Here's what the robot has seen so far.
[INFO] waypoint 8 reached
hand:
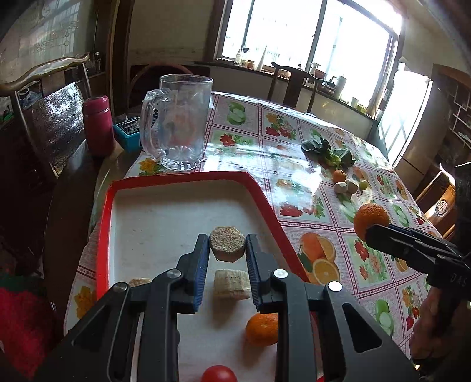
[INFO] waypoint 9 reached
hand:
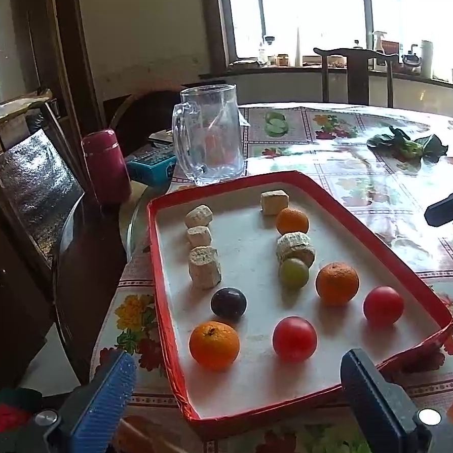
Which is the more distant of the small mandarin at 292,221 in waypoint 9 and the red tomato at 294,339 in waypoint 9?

small mandarin

